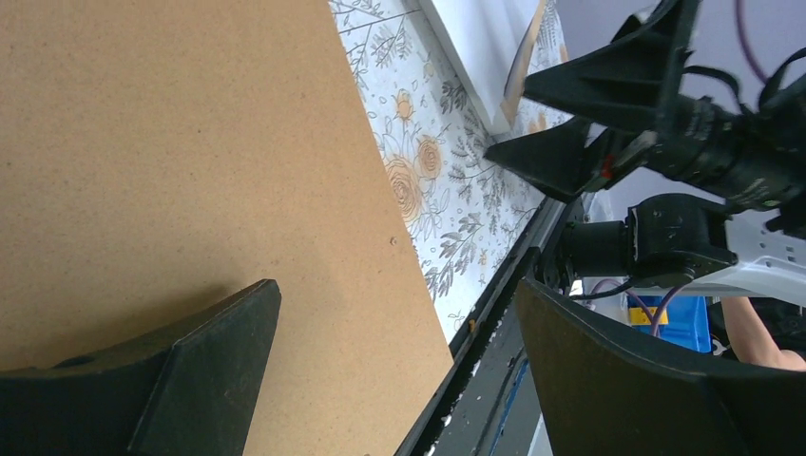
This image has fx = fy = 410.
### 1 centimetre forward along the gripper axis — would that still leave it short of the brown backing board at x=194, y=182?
Yes.

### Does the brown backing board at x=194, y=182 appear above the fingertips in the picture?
Yes.

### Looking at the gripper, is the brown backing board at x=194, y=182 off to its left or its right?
Left.

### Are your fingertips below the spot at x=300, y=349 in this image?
No.

